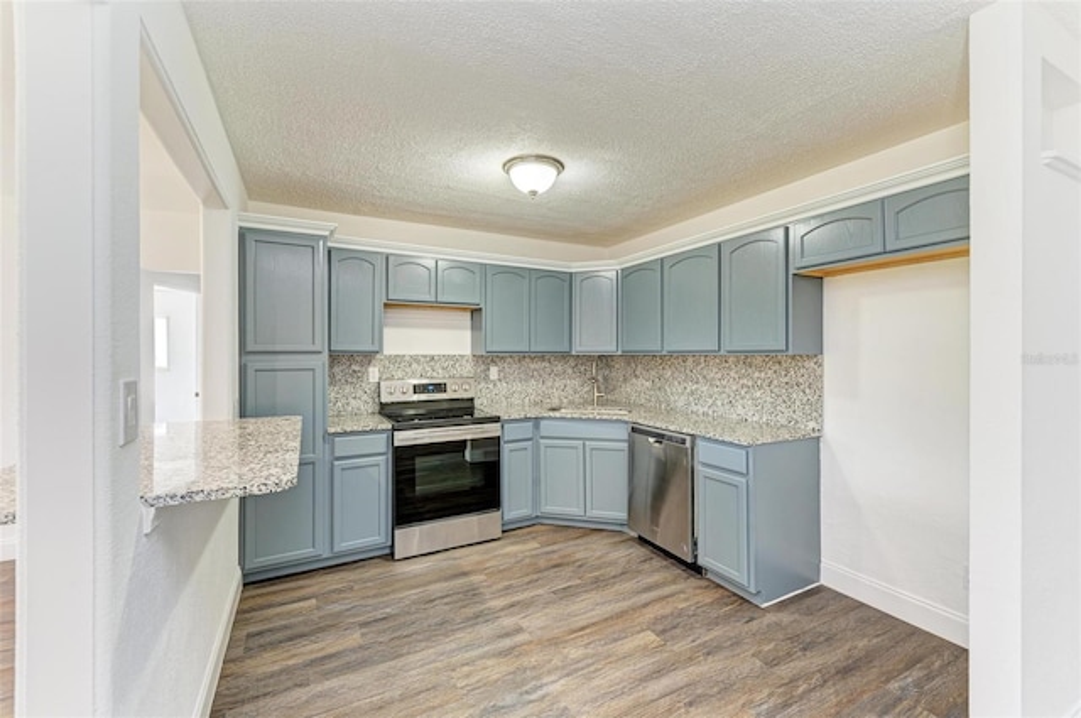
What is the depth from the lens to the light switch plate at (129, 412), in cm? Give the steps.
Edge pixels: (128, 379), (128, 444)
Real size across the view: about 14.5 cm
Apparent size = 444 - 379 = 65 px
Focal length: about 470 px
Distance = focal length * real size / apparent size = 470 * 14.5 / 65 = 104.8 cm
